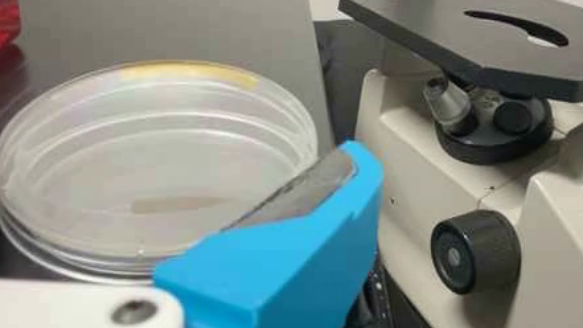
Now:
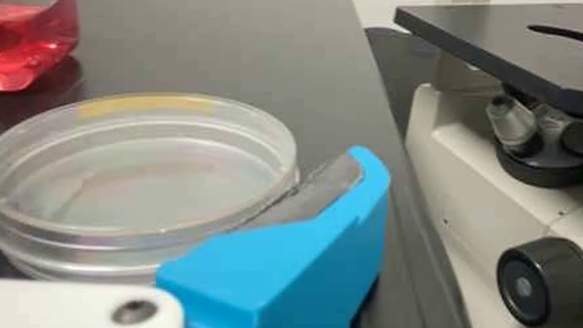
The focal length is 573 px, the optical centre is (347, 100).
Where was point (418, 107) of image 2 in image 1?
[366, 93]
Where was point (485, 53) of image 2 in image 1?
[419, 37]
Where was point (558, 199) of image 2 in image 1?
[491, 175]
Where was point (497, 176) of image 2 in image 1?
[437, 156]
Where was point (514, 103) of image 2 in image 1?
[449, 85]
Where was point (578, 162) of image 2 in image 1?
[509, 139]
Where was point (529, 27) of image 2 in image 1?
[465, 12]
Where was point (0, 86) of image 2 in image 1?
out of view
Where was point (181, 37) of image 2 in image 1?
[127, 26]
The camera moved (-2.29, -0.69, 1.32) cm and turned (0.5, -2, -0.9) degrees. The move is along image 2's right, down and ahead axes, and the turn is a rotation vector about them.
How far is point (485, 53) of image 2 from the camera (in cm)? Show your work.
Match in image 1: (419, 37)
Lens distortion: small
With the camera's turn undone = (419, 37) rotated by (-0.5, 2, 0.9) degrees = (440, 43)
Shift in x = 440 - 485 = -45 px
Pixels from centre = 440 - 347 = 93 px
Depth = (focal length * move right - pixels from centre * move ahead) / shift = (573 * (-2.29) - 93 * 1.32) / (-45) = (-1312.17 - 122.76) / (-45) = -1434.93 / (-45) = 31.9 cm
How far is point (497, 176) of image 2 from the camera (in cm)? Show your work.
Match in image 1: (437, 156)
Lens distortion: small
With the camera's turn undone = (437, 156) rotated by (-0.5, 2, 0.9) degrees = (457, 163)
Shift in x = 457 - 497 = -40 px
Pixels from centre = 457 - 347 = 110 px
Depth = (focal length * move right - pixels from centre * move ahead) / shift = (573 * (-2.29) - 110 * 1.32) / (-40) = (-1312.17 - 145.2) / (-40) = -1457.37 / (-40) = 36.4 cm
